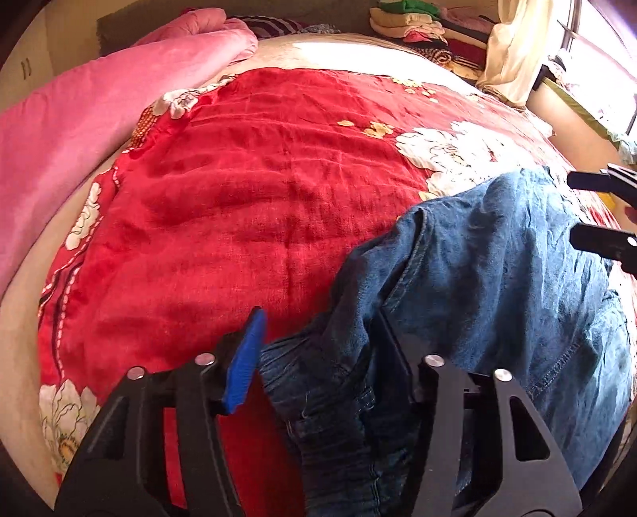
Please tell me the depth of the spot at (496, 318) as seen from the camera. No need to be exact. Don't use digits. eleven centimetres
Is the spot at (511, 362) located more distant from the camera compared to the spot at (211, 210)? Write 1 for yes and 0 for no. 0
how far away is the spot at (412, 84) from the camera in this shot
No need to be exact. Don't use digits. thirty-eight centimetres
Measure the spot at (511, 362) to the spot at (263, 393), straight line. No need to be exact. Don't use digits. fourteen centimetres
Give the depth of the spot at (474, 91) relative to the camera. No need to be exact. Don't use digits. forty-eight centimetres
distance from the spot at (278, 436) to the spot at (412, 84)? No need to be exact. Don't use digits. fifty-six centimetres
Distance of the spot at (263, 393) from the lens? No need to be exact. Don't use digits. eleven centimetres
